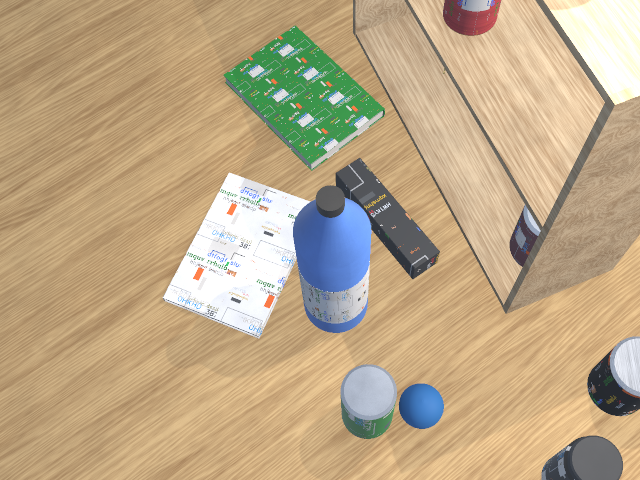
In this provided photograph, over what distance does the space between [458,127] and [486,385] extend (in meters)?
0.39

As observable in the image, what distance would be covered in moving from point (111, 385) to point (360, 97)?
1.823 ft

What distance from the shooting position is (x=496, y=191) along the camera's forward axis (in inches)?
45.65

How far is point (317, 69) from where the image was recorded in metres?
1.25

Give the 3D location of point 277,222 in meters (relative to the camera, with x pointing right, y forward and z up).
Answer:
(-0.061, 1.148, 0.025)

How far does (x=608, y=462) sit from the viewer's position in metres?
0.87

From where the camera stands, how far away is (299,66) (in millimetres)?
1252

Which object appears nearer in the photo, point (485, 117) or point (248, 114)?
point (485, 117)

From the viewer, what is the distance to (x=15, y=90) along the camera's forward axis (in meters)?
1.28

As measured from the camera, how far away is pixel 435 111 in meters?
1.22

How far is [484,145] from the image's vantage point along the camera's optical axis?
1.19 metres

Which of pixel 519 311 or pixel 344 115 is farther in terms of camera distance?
pixel 344 115

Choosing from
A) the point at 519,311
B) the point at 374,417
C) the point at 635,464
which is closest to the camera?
the point at 374,417

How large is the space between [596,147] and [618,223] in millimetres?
259

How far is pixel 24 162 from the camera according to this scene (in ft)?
4.01

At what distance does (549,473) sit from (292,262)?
1.414ft

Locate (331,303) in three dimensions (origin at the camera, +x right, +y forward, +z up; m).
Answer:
(0.014, 0.984, -0.078)
